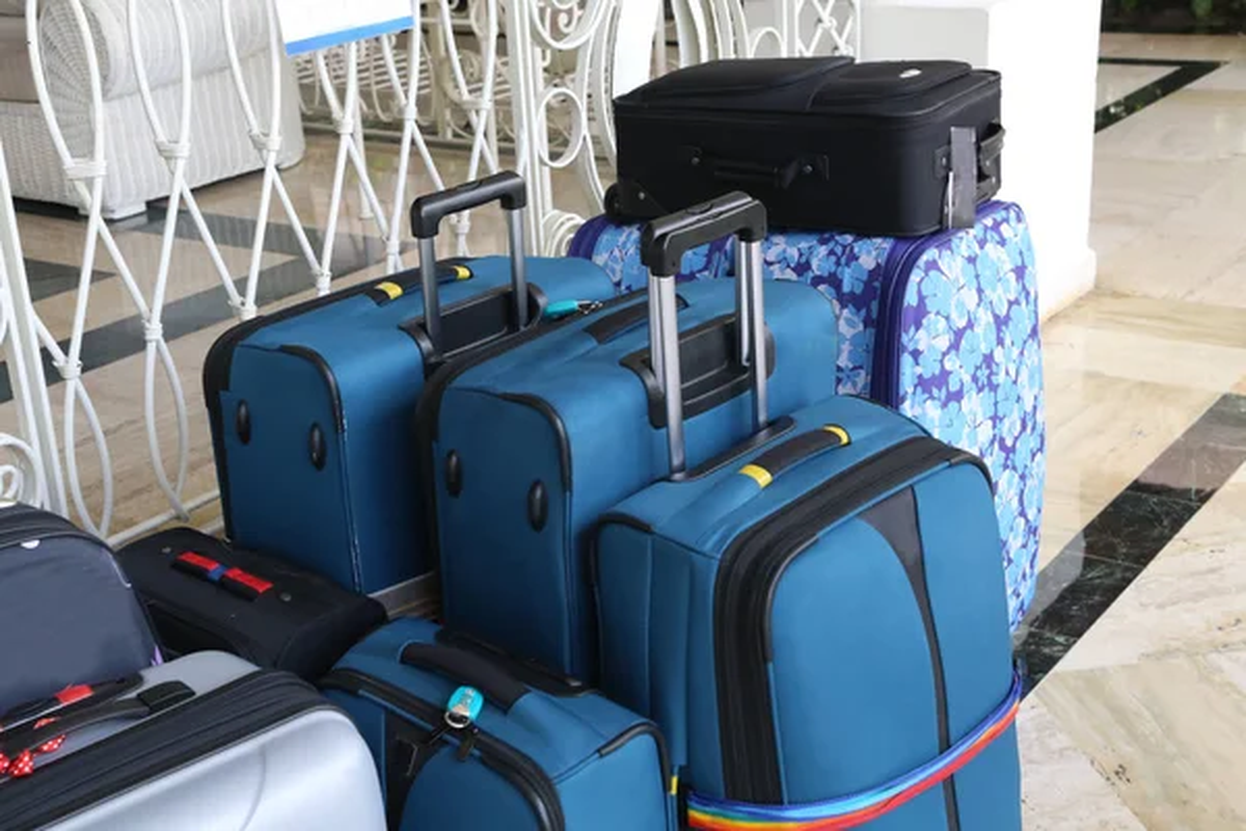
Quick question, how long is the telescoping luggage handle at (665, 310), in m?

0.32

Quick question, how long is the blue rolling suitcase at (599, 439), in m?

0.56

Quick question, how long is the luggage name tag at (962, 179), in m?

0.14

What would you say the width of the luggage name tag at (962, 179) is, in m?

0.04

